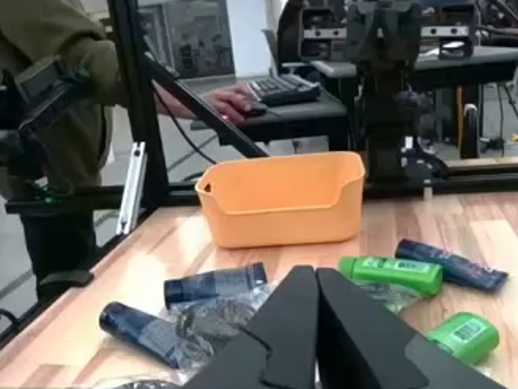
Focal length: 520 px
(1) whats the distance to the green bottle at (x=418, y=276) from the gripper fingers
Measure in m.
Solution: 0.385 meters
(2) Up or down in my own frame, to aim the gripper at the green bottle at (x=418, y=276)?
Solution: down
